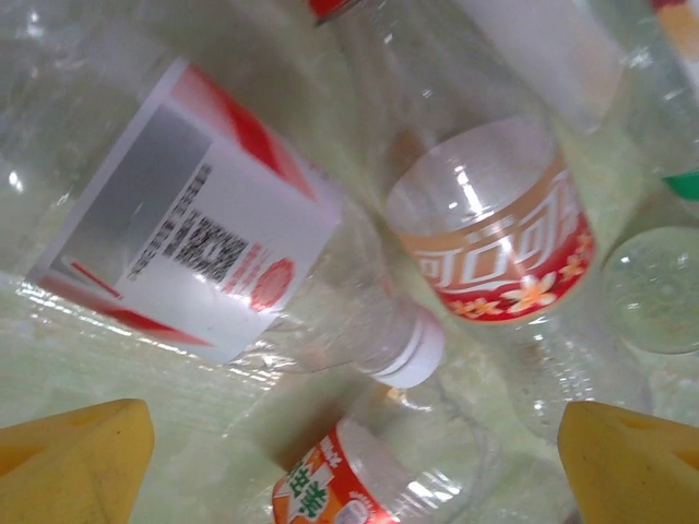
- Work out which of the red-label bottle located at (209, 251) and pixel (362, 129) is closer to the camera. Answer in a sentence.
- I'd say the red-label bottle located at (209, 251).
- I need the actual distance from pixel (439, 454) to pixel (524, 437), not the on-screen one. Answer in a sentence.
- I get 64mm.
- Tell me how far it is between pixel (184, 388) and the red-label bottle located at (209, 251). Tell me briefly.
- ~101mm
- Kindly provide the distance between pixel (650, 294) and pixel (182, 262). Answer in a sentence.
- My estimate is 228mm.
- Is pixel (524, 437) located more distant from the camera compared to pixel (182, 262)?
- yes
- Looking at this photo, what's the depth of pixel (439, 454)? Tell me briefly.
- Approximately 245mm.
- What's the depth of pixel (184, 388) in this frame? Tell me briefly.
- Depth: 170mm.
